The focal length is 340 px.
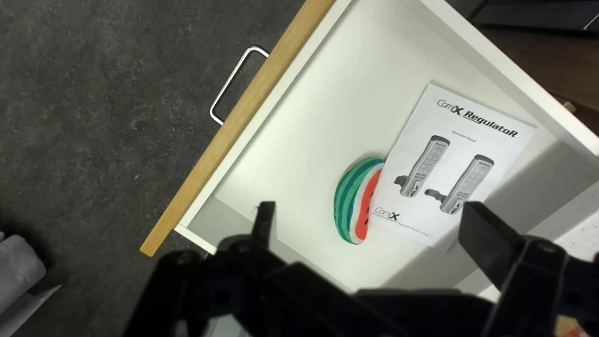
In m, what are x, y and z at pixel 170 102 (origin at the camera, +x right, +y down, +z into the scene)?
(-0.495, -0.256, 1.307)

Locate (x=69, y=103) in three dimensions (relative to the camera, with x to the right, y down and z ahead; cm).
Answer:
(-90.6, -25.9, 134.7)

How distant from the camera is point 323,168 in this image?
48.9 cm

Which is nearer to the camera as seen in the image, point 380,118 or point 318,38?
point 318,38

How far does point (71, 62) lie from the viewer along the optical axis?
4.179 ft

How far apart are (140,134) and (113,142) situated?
0.130 m

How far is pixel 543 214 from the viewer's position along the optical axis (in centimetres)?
37.6

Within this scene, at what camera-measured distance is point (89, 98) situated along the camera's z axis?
1.331m

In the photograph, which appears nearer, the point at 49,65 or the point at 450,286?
the point at 450,286

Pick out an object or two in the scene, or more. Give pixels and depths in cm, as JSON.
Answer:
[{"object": "white printed paper booklet", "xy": [447, 169], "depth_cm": 46.1}, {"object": "white rectangular wooden-fronted drawer", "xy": [304, 126], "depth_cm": 46.6}]

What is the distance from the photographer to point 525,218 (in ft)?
1.299

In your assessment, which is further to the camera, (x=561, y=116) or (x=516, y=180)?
(x=516, y=180)

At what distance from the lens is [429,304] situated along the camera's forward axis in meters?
0.091

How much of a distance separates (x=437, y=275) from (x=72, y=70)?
1415 millimetres

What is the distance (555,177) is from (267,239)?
43.2 centimetres

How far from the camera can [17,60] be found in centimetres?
128.9

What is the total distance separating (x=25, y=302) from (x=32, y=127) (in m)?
0.867

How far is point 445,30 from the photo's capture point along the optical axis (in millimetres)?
344
